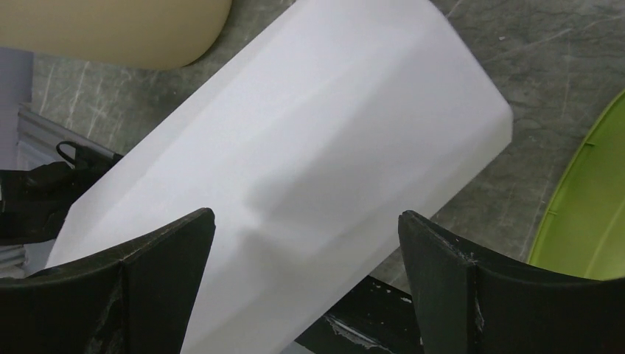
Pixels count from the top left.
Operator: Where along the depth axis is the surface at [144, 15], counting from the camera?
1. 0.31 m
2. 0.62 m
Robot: 1.
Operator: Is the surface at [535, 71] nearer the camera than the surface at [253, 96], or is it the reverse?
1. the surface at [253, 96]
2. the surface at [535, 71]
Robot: 1.
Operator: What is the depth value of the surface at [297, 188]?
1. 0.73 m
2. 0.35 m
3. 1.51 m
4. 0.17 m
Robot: 4.
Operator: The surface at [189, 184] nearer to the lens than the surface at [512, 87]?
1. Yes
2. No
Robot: 1.
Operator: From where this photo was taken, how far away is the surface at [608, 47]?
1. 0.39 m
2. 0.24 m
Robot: 2.
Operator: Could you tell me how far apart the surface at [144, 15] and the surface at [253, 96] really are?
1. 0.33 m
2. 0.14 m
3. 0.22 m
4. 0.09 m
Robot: 3.
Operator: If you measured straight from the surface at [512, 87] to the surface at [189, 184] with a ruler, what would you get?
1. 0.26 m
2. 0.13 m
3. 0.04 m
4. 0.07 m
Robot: 1.
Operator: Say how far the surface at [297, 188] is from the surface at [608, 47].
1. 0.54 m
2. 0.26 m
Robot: 2.
